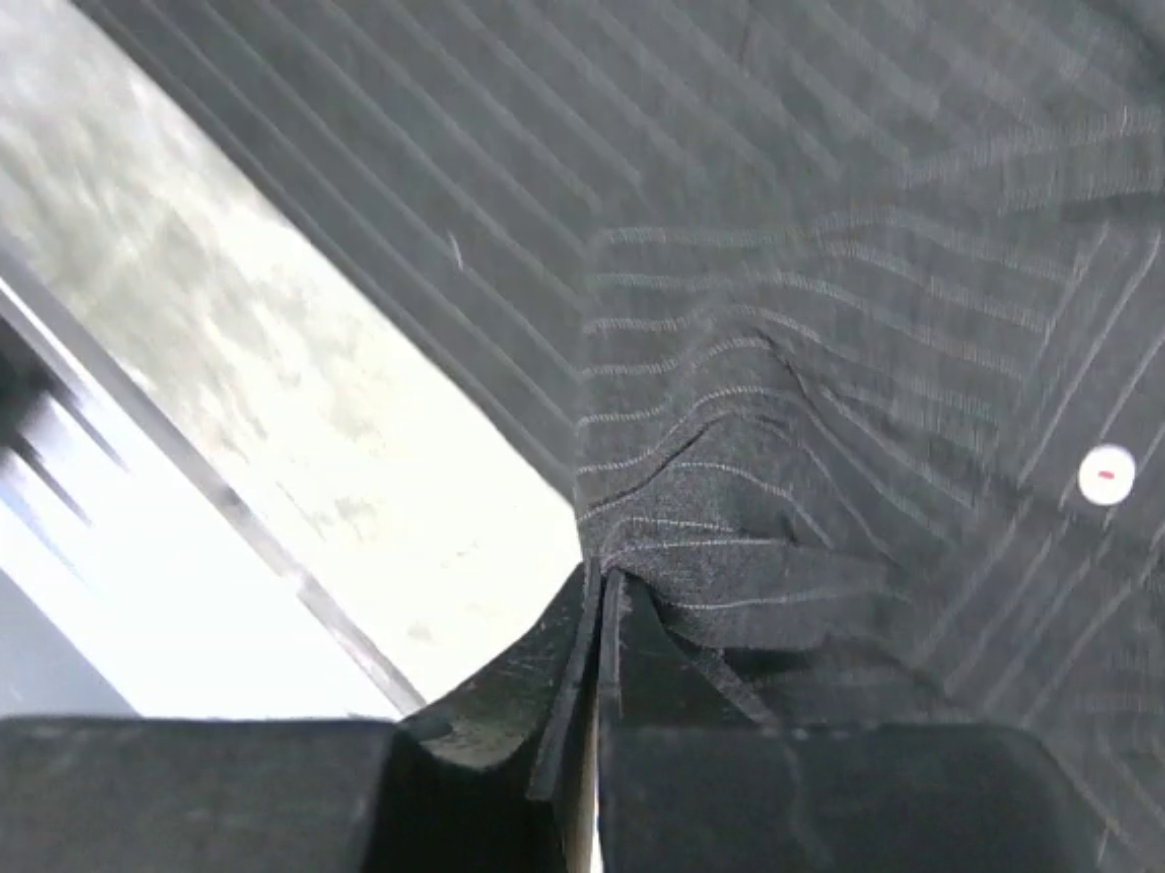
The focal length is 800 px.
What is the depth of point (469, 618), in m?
0.265
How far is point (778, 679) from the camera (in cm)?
22.1
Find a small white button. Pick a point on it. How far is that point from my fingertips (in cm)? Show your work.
Where the fingertips would meet: at (606, 582), depth ≈ 14.9 cm
Small white button: at (1109, 472), depth ≈ 19.7 cm
Ahead = object depth − fingertip depth = 19.7 − 14.9 = 4.8 cm
Right of the fingertips ≈ 12.4 cm
Down from the fingertips ≈ -2.1 cm
Distance = √(ahead² + right² + down²) = √(4.8² + 12.4² + (-2.1)²) = 13.5 cm
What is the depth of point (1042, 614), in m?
0.208
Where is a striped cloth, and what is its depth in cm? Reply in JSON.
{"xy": [833, 269], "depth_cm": 20.7}
